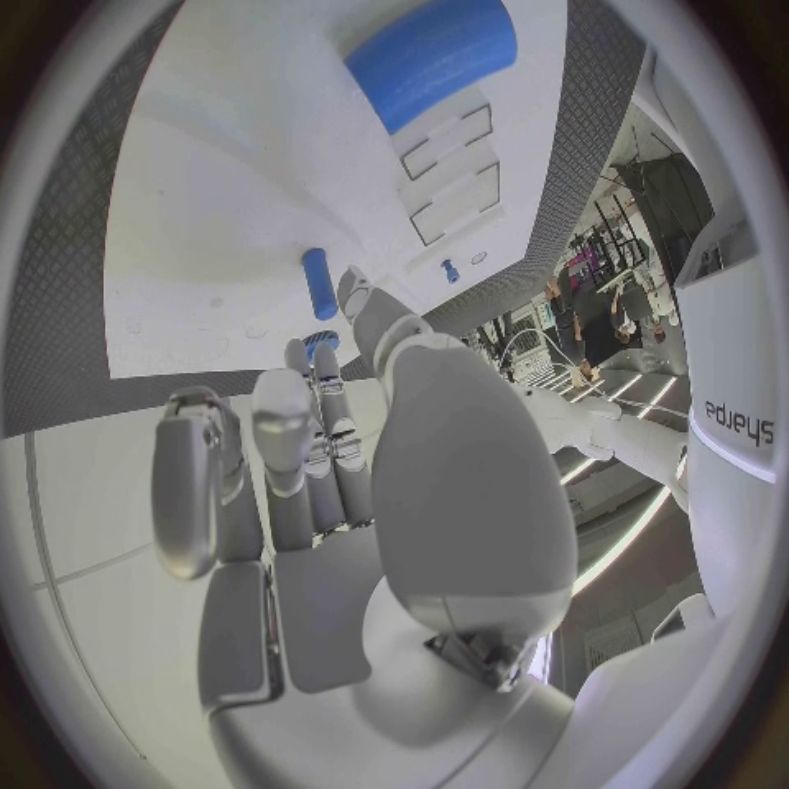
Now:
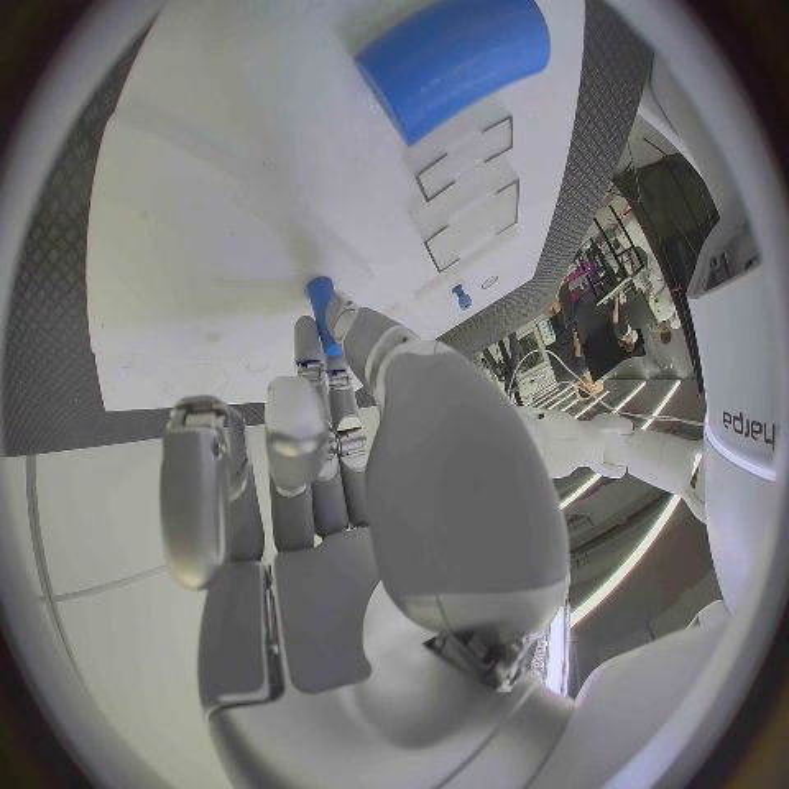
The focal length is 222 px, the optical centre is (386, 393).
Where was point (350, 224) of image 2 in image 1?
[342, 201]
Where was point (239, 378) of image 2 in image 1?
[238, 344]
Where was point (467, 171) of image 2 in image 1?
[448, 154]
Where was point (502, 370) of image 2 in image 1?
[495, 349]
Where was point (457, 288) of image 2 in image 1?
[446, 263]
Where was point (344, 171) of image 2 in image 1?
[336, 155]
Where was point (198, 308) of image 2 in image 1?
[203, 276]
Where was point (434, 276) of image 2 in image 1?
[422, 250]
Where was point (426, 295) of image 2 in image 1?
[415, 268]
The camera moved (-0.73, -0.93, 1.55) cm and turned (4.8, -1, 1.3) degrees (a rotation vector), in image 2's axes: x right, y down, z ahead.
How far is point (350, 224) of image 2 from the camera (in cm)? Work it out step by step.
In image 1: (342, 201)
Lens distortion: too large to triangulate
Depth by eye ≈ 11.2 cm
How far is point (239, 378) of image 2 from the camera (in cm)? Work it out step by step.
In image 1: (238, 344)
Lens distortion: too large to triangulate
Depth by eye ≈ 20.1 cm
